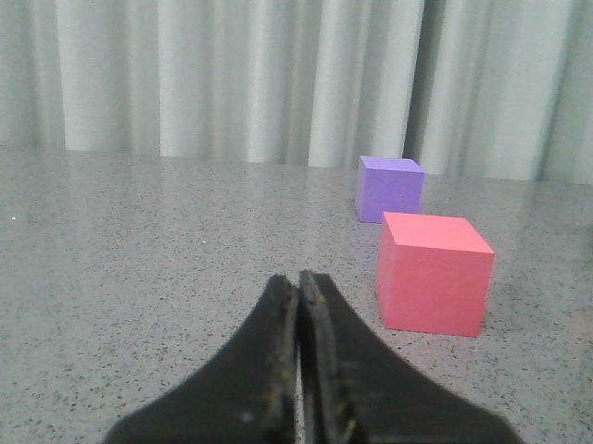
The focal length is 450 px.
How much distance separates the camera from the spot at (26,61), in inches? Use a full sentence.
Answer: From the lens, the spot at (26,61) is about 27.2 in away.
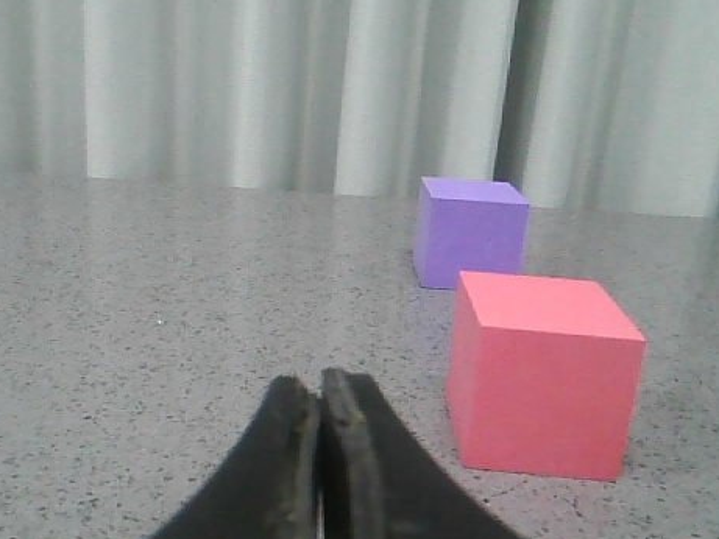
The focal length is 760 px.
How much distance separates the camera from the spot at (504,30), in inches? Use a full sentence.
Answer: From the lens, the spot at (504,30) is about 26.5 in away.
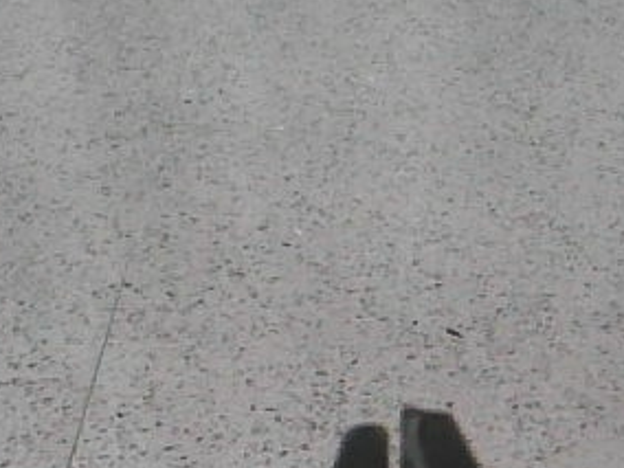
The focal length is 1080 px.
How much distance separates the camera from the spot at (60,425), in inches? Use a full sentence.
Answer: From the lens, the spot at (60,425) is about 14.3 in away.
